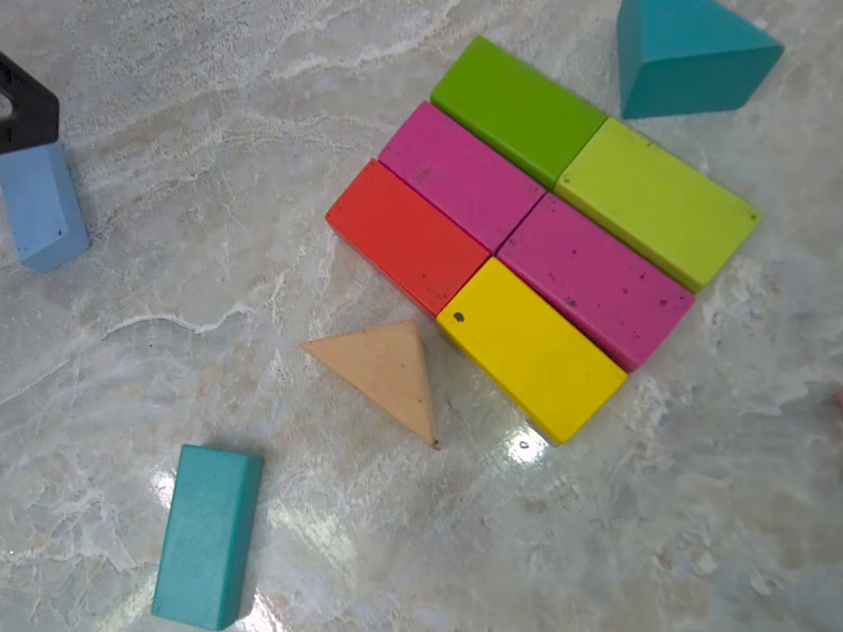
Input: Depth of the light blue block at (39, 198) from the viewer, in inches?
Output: The camera is 9.4 inches from the light blue block at (39, 198).
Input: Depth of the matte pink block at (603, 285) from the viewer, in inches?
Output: The camera is 7.0 inches from the matte pink block at (603, 285).
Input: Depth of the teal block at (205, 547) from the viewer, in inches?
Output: The camera is 7.7 inches from the teal block at (205, 547).
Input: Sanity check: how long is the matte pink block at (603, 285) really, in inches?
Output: Probably 2.4 inches.
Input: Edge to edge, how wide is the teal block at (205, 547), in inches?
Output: Roughly 1.2 inches.
